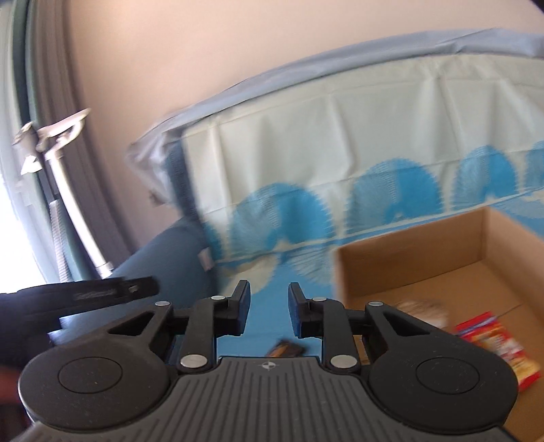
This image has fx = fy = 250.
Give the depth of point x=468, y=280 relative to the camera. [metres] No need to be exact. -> 0.31 m
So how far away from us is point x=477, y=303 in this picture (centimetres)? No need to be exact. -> 27 cm
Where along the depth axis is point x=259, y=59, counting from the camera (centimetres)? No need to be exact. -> 68 cm
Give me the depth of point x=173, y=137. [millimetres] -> 664 mm
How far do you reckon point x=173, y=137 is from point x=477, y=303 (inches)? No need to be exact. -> 31 in
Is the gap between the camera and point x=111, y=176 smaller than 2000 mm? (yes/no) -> yes
